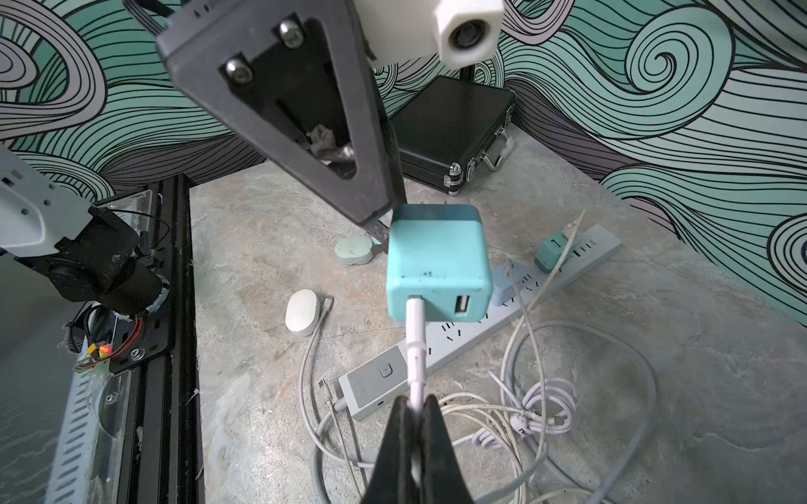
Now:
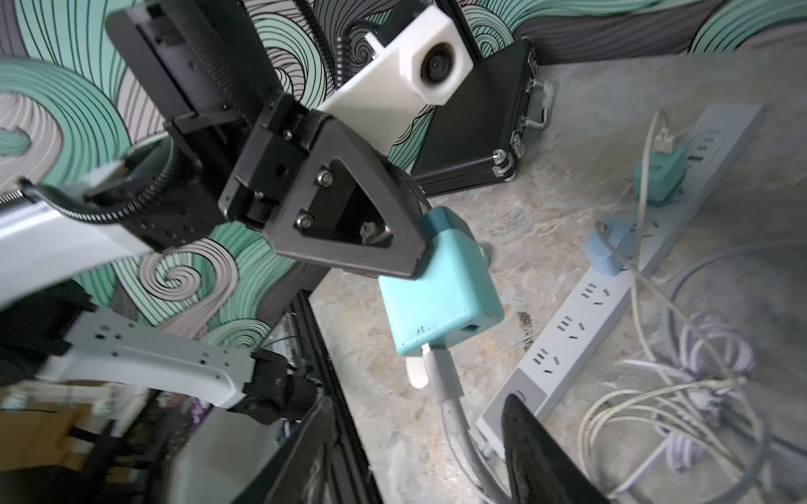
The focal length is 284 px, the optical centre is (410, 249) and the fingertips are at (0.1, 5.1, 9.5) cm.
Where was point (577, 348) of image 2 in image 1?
[448, 348]
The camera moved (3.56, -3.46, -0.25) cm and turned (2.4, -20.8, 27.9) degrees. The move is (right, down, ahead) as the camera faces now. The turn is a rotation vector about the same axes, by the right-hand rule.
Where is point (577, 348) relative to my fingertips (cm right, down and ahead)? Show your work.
Match in image 1: (448, 348)
Lens distortion: small, but non-square pixels can throw off triangulation
Depth by eye ≈ 29.0 cm
Right of the camera ≈ 17.0 cm
Down from the camera ≈ 9.4 cm
Offset = (right, down, depth) - fingertips = (17.0, 9.4, 29.0) - (0.1, 5.1, 9.5) = (16.9, 4.3, 19.5) cm
If I closed now, would that point be between the fingertips? no
